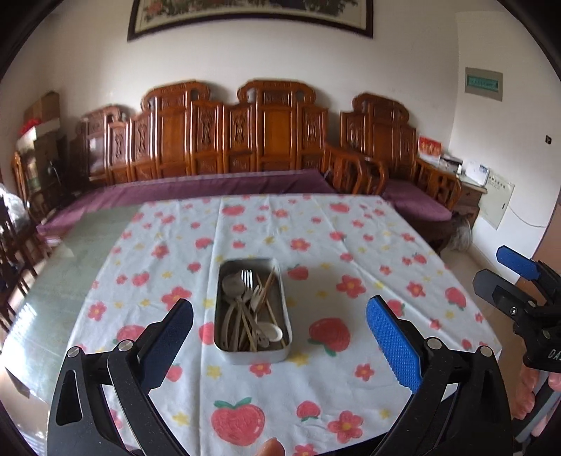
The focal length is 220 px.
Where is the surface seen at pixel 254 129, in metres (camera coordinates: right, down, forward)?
(-0.168, -0.710, 1.267)

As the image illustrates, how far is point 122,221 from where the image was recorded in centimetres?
63.9

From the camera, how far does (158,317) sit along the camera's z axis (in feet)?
1.187

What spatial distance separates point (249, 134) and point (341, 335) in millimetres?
1294

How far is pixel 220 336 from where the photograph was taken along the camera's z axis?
0.328 m

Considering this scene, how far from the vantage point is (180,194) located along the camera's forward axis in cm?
107.9

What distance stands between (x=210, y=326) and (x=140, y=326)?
0.493ft

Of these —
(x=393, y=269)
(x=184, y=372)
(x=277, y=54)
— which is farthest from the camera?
(x=277, y=54)

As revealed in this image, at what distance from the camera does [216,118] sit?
120.5cm

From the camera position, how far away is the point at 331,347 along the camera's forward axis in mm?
341

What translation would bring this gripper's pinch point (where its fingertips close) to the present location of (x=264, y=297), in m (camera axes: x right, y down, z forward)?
(-0.030, 0.079, 0.278)

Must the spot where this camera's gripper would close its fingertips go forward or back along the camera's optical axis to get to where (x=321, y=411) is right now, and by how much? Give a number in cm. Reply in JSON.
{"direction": "forward", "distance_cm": 11.3}

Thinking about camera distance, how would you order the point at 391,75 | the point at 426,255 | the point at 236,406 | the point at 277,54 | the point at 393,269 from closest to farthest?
the point at 236,406
the point at 393,269
the point at 426,255
the point at 277,54
the point at 391,75

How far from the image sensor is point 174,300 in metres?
0.402

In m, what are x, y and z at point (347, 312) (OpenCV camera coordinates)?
(0.136, 0.148, 0.405)

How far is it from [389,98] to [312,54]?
0.667m

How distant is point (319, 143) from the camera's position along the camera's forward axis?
1353mm

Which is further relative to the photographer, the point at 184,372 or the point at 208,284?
the point at 208,284

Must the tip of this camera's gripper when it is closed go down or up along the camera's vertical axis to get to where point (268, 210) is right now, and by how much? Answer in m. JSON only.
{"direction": "up", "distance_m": 0.129}

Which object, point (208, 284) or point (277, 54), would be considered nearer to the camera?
point (208, 284)

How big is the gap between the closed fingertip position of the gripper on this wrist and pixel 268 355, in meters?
0.212

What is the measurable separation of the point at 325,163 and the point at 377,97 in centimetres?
70.0

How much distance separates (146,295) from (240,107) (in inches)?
49.84

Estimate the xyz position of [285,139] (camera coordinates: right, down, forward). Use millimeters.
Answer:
(38, -654, 1318)

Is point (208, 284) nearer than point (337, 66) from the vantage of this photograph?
Yes

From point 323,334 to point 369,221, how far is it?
47.3cm

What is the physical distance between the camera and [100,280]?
41.2 cm
